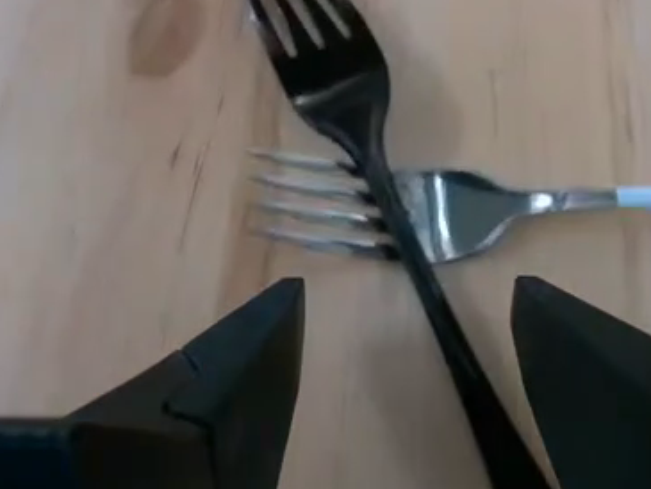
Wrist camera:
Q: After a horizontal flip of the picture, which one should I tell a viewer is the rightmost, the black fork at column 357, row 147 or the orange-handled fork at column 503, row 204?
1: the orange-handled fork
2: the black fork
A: 2
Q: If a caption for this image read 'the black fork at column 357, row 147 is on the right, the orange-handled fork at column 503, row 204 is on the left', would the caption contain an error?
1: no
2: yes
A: 2
